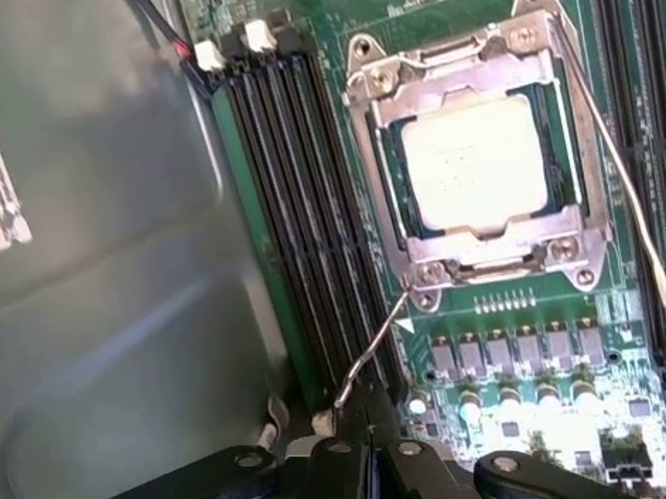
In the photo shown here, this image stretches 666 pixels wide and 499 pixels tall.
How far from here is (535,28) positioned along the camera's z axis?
172mm

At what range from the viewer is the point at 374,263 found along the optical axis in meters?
0.22

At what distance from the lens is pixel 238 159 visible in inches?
8.61

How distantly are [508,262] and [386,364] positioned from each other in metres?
0.06

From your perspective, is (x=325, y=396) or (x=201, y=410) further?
(x=325, y=396)

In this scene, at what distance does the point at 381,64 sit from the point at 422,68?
0.01 meters

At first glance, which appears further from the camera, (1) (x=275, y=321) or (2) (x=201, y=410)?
(1) (x=275, y=321)

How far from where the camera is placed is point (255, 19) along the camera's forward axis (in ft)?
0.66

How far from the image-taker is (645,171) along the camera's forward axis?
176 millimetres

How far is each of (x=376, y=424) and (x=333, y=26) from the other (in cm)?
13.6

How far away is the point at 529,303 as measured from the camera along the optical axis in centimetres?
20.2

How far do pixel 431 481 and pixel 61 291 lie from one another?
0.325ft

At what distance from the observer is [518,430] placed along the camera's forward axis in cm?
21.8

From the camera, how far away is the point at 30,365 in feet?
0.41

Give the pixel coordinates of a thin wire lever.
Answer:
[381, 332]

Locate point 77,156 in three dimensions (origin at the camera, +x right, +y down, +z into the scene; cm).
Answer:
(-7.0, -2.5, 15.0)

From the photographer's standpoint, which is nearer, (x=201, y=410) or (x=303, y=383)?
(x=201, y=410)

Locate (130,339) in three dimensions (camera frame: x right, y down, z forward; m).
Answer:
(-0.058, 0.026, 0.158)
